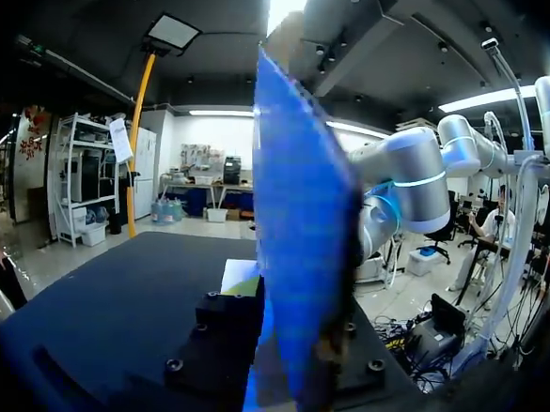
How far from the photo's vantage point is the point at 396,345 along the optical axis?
0.806 m

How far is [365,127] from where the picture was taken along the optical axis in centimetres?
457.1

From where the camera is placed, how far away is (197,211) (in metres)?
4.291

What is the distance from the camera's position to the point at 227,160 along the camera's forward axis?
4.355m

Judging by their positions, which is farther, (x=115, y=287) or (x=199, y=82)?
(x=199, y=82)

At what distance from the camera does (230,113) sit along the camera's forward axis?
14.714 feet

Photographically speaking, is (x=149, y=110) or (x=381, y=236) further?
(x=149, y=110)

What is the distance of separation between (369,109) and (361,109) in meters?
0.249

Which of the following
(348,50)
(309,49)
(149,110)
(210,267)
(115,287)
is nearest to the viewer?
(115,287)

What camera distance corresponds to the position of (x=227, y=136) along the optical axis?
465.6 cm

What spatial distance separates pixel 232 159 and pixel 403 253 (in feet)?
12.970

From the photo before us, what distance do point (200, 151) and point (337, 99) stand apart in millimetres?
3747

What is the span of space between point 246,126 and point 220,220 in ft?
7.974

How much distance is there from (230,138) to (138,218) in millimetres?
2885

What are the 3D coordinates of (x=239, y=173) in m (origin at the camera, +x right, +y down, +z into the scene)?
(-0.814, -0.751, 4.437)

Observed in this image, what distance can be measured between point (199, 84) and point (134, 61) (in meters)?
1.915

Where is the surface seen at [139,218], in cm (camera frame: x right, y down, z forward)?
(-282.8, 26.2, 345.5)

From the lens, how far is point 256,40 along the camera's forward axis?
249.0 centimetres

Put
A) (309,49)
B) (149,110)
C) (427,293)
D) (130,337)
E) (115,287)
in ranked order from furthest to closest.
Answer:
(149,110)
(309,49)
(427,293)
(115,287)
(130,337)

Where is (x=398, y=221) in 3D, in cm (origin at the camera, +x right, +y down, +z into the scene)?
(23.3, 3.1, 32.4)

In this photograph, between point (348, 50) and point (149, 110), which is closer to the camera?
point (348, 50)

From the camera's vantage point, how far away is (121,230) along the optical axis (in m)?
2.663

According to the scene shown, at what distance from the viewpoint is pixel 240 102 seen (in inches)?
165.19
